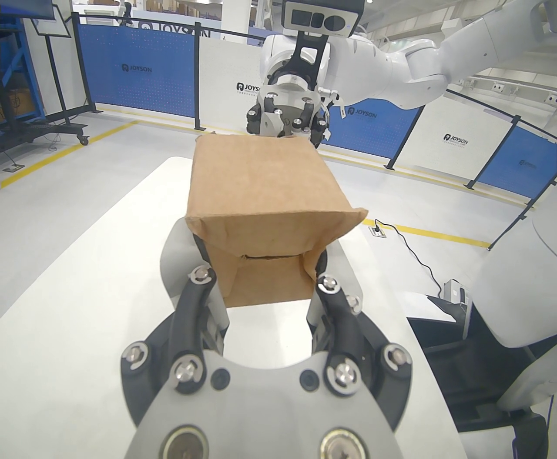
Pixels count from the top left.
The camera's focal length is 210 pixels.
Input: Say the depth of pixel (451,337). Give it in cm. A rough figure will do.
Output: Around 66 cm.
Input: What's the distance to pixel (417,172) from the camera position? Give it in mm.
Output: Depth: 3208 mm.
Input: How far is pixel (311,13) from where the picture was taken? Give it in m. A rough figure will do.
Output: Roughly 0.16 m from the viewpoint.
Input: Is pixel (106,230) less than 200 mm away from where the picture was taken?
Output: no
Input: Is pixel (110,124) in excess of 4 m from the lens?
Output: no
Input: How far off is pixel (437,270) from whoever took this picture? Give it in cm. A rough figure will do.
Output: Looks like 151 cm.
